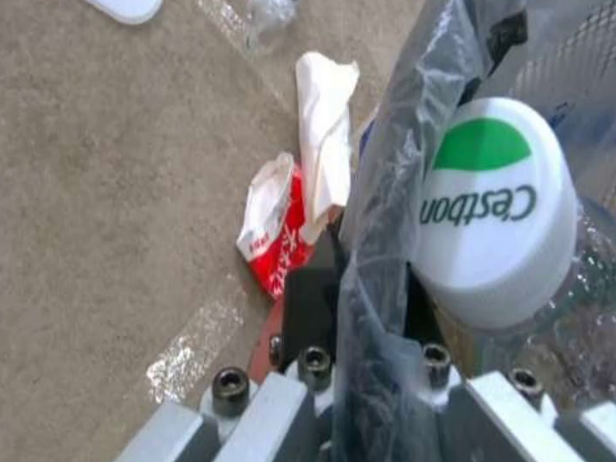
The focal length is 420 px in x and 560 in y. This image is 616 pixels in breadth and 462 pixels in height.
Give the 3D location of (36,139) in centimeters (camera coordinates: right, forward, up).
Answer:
(-29.2, 45.3, 7.4)

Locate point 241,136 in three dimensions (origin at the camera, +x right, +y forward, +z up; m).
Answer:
(-0.087, 0.556, 0.092)

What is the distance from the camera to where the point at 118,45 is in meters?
0.538

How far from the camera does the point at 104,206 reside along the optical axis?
452 millimetres

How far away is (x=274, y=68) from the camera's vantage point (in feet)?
2.052

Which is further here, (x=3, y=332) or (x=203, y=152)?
(x=203, y=152)

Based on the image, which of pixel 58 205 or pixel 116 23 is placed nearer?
pixel 58 205

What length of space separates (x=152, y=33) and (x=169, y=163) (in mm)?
157

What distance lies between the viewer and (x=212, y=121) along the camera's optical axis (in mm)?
548

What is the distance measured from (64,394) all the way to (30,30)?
33.2 centimetres

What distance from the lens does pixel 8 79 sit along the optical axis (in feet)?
1.528

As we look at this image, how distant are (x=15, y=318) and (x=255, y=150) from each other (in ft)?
0.985

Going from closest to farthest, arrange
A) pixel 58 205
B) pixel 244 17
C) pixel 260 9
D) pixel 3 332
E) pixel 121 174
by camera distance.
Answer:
pixel 3 332 < pixel 58 205 < pixel 121 174 < pixel 260 9 < pixel 244 17

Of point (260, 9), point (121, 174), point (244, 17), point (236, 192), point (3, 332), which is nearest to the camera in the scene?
point (3, 332)

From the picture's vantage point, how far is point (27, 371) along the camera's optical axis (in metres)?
0.368

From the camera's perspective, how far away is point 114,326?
410 mm

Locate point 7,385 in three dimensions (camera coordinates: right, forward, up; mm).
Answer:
(-263, 359, -102)

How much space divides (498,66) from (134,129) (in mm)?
459

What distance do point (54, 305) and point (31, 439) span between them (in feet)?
0.306

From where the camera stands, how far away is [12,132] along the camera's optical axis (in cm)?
44.5

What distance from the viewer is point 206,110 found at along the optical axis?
550 millimetres

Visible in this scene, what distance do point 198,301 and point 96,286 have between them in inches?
3.97

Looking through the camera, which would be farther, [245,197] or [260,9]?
[260,9]
